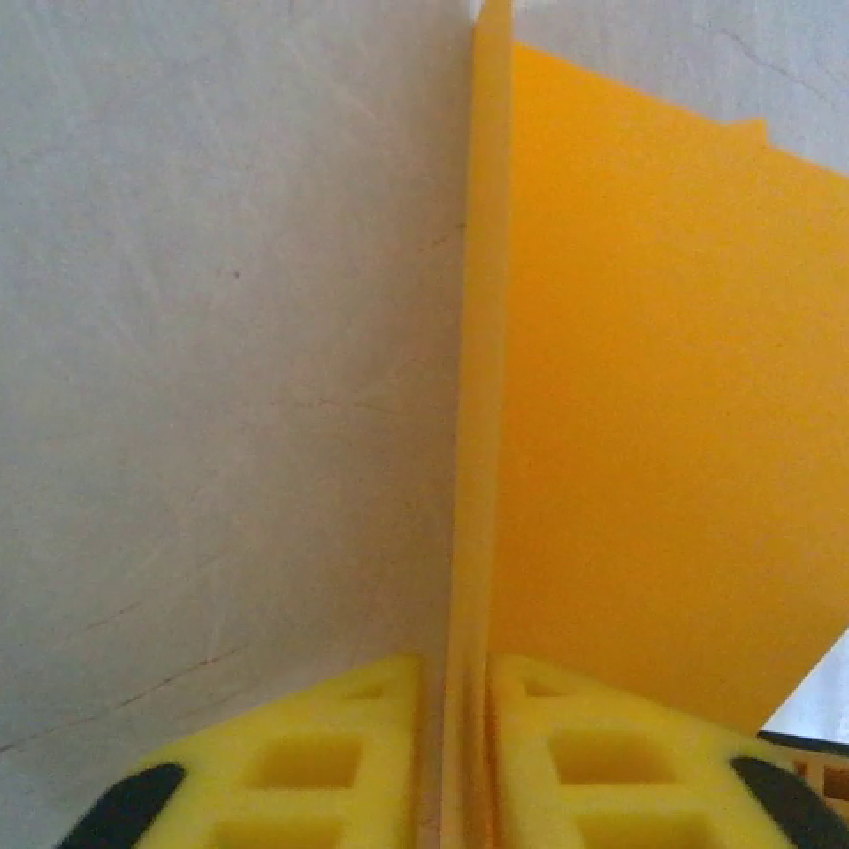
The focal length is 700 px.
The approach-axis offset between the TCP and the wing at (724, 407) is 52 millimeters.
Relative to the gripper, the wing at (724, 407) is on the right.
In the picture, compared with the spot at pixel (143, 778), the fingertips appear higher.
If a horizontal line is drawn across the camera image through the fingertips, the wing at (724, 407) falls above it.
